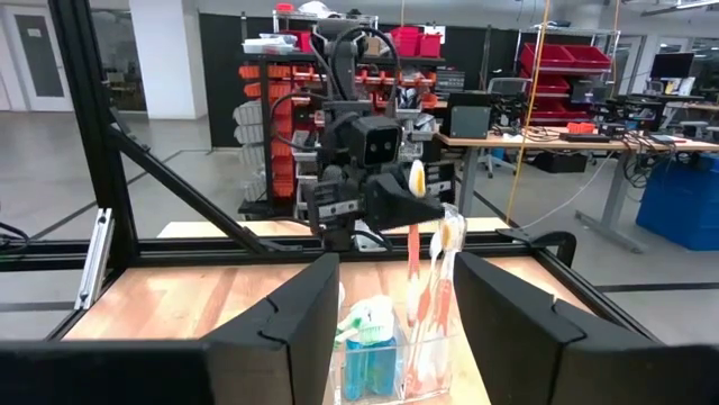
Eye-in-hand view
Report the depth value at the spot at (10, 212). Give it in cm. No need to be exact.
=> Maybe 272 cm.
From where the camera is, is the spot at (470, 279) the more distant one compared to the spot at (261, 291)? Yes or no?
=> No
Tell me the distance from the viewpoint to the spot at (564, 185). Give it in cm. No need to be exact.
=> About 390 cm.
